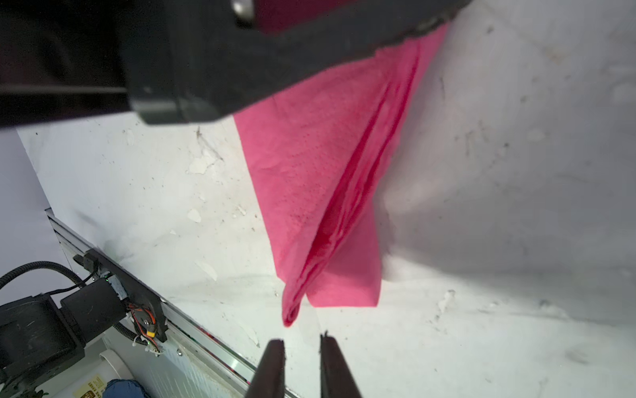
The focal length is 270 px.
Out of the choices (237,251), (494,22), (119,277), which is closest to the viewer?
(494,22)

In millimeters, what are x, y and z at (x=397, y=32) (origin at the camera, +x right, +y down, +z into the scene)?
(19, -37, 66)

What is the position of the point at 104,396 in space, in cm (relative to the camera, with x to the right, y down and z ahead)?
(-44.4, 38.4, 52.5)

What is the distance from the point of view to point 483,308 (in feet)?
0.357

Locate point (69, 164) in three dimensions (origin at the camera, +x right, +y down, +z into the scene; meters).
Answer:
(-0.317, -0.041, 0.318)

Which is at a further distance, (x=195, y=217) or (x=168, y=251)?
(x=168, y=251)

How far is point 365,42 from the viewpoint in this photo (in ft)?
0.208

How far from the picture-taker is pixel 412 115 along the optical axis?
0.317ft

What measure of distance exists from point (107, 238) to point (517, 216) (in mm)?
424

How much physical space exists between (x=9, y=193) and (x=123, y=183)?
441 millimetres

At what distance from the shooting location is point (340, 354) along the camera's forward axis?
0.272 ft

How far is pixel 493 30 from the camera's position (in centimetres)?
7.9

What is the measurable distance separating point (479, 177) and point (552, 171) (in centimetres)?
1.8

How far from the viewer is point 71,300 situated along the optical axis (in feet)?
1.012

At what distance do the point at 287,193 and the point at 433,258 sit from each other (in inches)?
2.61

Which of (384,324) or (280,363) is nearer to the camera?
(280,363)

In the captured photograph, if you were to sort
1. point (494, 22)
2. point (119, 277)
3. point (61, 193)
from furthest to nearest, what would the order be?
1. point (61, 193)
2. point (119, 277)
3. point (494, 22)

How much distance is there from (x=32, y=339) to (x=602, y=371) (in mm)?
429

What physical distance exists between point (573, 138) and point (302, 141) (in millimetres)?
84

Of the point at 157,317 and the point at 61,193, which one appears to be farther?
the point at 61,193

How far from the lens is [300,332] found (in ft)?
0.582

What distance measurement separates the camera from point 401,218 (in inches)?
4.45

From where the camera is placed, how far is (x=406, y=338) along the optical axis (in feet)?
0.438
